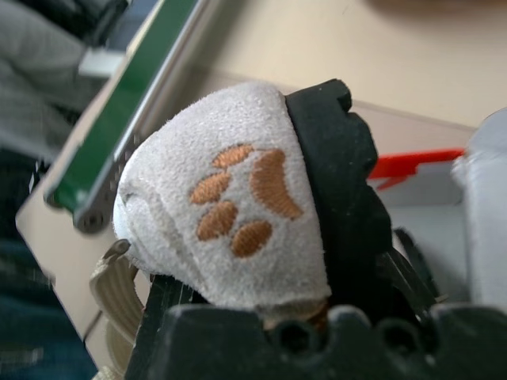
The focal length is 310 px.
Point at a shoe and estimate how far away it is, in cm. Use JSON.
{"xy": [230, 237], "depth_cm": 6.1}
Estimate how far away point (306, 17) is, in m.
0.373
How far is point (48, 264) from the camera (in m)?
0.427
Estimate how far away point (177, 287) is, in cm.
6.8
